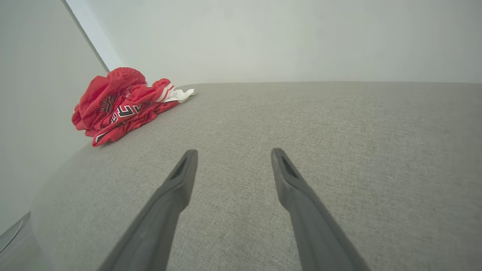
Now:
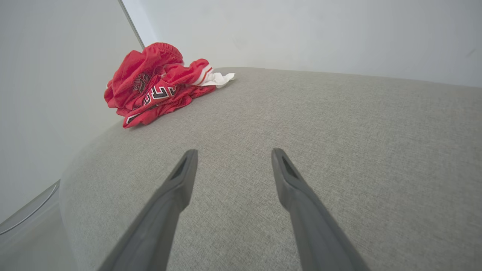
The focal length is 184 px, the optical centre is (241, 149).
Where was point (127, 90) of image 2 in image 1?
[94, 112]
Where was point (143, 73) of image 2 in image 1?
[108, 95]
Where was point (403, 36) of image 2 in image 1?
[329, 47]
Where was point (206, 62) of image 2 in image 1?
[168, 81]
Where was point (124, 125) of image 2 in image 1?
[93, 144]
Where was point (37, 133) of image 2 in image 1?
[1, 166]
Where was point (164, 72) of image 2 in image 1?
[128, 93]
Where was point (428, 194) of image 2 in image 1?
[328, 159]
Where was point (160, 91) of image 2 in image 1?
[126, 109]
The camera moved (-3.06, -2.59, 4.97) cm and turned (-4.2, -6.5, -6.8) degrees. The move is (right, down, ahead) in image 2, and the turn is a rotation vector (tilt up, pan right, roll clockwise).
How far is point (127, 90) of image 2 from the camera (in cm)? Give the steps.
Same point in image 1: (94, 112)
Lens distortion: small
With the camera's turn undone = (94, 112) rotated by (4.2, 6.5, 6.8) degrees = (129, 86)
Shift in y = 86 - 90 = -4 px, too small to triangulate
Estimated depth ~ 34.5 cm
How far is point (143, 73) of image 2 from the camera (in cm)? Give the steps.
Same point in image 1: (108, 95)
Lens distortion: small
With the camera's turn undone = (108, 95) rotated by (4.2, 6.5, 6.8) degrees = (142, 71)
Shift in y = 71 - 73 = -2 px, too small to triangulate
Estimated depth ~ 34.0 cm
